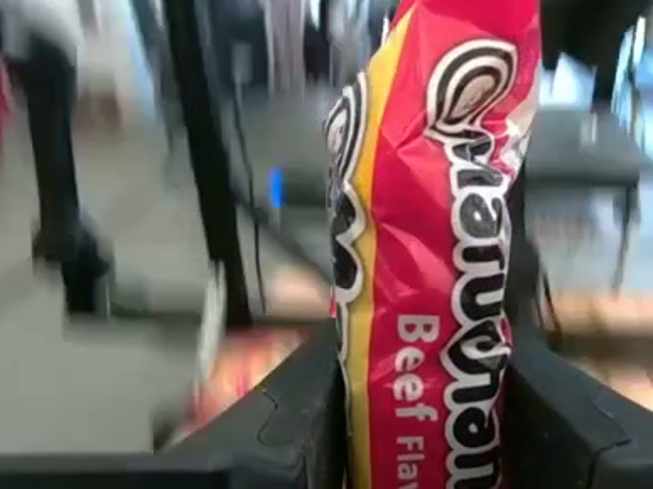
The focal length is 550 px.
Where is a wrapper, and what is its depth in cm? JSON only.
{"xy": [439, 258], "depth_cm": 8.2}
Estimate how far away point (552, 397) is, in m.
0.073
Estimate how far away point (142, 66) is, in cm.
406.0
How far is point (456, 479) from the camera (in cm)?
8.4
